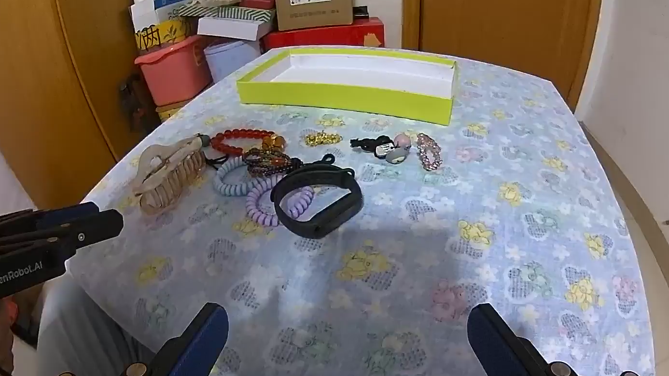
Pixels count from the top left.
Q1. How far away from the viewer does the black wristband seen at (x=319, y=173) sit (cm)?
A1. 22.3 cm

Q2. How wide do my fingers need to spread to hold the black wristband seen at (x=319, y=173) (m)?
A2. 0.064 m

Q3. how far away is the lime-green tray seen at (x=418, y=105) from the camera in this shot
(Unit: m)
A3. 0.294 m

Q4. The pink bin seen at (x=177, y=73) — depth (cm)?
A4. 76.6 cm

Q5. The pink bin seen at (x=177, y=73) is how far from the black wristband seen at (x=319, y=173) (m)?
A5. 0.884 m

